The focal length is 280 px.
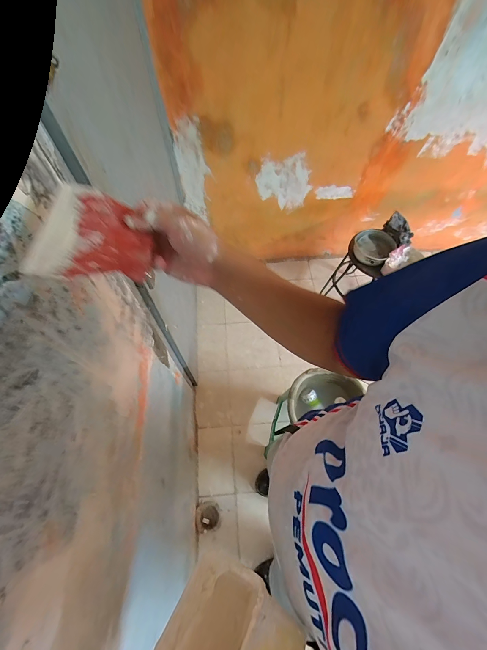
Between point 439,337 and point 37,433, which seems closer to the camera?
point 439,337

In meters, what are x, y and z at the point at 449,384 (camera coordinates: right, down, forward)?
(0.132, 0.038, 0.178)

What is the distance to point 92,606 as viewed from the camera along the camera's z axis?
1.353ft

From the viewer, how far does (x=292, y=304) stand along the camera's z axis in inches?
14.79

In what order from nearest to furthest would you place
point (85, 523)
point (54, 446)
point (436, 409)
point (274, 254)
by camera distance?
point (436, 409) → point (54, 446) → point (85, 523) → point (274, 254)

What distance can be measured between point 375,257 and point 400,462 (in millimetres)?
1303

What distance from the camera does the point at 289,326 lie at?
0.384 metres

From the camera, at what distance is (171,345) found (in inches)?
40.23

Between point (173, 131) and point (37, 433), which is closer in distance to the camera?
point (37, 433)

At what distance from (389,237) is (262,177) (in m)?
0.684

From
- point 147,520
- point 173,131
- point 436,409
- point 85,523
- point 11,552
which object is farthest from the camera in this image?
point 173,131

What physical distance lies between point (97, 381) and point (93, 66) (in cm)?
57.5

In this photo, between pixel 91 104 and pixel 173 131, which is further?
pixel 173 131

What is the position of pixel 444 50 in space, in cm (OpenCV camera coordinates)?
(65.2, -88.8, 90.0)

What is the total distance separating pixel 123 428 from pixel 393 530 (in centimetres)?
50.2

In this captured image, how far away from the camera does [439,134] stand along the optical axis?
4.001ft

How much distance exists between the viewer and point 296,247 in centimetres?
186.9

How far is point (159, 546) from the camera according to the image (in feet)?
2.428

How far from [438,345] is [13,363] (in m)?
0.383

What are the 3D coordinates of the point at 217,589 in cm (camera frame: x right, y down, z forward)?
(-3.5, 35.2, 37.0)

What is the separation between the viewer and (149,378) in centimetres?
73.1

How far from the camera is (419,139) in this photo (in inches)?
48.78

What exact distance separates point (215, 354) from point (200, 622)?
4.128 ft
